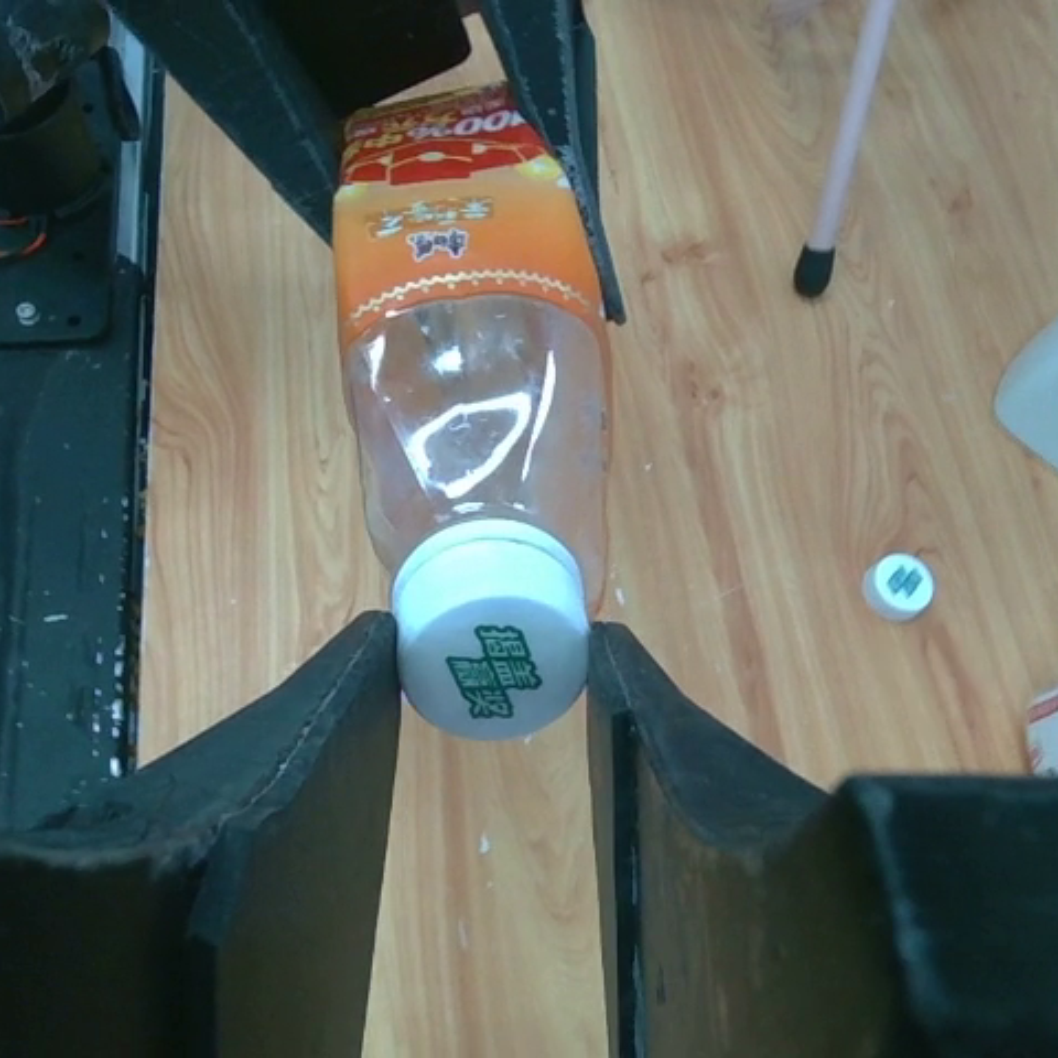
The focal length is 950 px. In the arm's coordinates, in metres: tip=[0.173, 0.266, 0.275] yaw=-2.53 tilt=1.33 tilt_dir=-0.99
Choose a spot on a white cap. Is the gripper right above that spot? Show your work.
White cap: at (483, 589)
Going straight down, the gripper lands at: (492, 637)
Gap right in the picture ~ -0.002 m
Gap up in the picture ~ 0.002 m
Picture right, in the arm's axes = (cos(yaw), sin(yaw)) = (cos(-2.53), sin(-2.53)) = (-0.819, -0.574)
Picture up, in the arm's axes = (-sin(yaw), cos(yaw)) = (0.574, -0.819)
Move = gap right * picture right + gap up * picture up = -0.002 * (-0.819, -0.574) + 0.002 * (0.574, -0.819) = (0.003, 0.000) m
New position = tip + move = (0.173, 0.266) + (0.003, 0.000) = (0.176, 0.266) m
Distance to move = sqrt(0.003**2 + 0.000**2) = 0.003 m
Lined up (within 0.02 m)? 0.003 < 0.02, so yes
